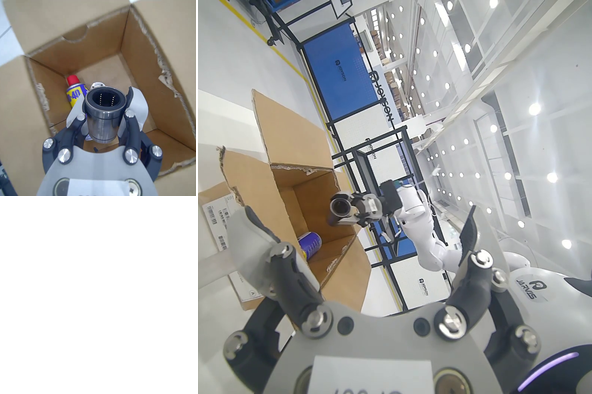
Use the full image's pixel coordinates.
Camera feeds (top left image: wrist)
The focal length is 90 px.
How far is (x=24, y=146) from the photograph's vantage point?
15.8cm

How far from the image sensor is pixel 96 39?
0.203 m

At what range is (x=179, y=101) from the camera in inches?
5.29

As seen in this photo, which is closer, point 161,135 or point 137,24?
point 137,24

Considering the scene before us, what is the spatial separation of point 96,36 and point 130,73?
0.508 ft

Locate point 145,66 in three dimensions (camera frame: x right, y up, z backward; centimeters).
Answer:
(10.4, 6.9, -18.8)

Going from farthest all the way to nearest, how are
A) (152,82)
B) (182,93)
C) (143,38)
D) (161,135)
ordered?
(161,135)
(152,82)
(143,38)
(182,93)

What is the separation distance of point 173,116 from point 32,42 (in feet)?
1.027

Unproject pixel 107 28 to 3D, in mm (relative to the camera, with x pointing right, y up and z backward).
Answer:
(19, 149, -178)

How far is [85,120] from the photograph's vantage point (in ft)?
0.292

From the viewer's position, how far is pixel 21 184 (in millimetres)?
156

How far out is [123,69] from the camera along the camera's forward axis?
0.942ft

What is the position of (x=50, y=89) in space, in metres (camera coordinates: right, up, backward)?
(-0.114, 0.019, -0.212)

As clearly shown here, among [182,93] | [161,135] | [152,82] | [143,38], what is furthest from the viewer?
[161,135]

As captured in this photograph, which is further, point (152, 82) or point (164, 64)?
point (152, 82)

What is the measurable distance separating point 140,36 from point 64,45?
0.506 feet

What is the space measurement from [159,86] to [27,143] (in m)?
0.271

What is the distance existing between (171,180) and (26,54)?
345 millimetres

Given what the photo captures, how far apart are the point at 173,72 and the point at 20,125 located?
0.276 meters

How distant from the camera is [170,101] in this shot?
0.510ft

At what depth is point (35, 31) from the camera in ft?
0.519

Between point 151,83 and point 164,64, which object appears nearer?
point 164,64

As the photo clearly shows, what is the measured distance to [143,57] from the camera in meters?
0.177
